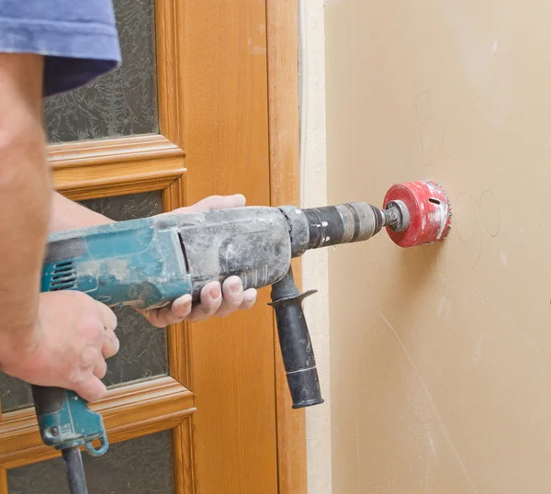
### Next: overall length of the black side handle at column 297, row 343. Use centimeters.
14.7 cm

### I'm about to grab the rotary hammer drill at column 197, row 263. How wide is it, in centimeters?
22.1 cm

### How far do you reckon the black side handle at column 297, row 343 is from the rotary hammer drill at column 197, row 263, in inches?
6.1 in

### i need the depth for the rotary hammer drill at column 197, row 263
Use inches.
42.7 in

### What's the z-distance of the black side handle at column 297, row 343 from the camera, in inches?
45.9 in

